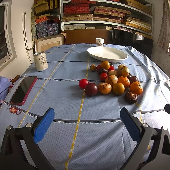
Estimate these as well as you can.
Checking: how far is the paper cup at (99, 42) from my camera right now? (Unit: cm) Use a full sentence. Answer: Looking through the camera, the paper cup at (99, 42) is about 60.7 centimeters away.
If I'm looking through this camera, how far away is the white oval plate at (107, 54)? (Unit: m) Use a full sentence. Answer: The camera is separated from the white oval plate at (107, 54) by 0.516 meters.
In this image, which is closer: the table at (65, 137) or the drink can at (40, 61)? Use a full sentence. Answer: Out of the table at (65, 137) and the drink can at (40, 61), closest to the camera is the table.
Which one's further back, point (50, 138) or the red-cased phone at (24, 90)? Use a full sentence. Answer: Of point (50, 138) and the red-cased phone at (24, 90), the more remote from the camera is the red-cased phone at (24, 90).
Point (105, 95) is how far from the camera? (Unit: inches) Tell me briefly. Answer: Point (105, 95) is at a depth of 9.3 inches.
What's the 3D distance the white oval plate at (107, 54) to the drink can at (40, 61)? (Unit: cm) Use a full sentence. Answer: The white oval plate at (107, 54) and the drink can at (40, 61) are 42.1 centimeters apart.
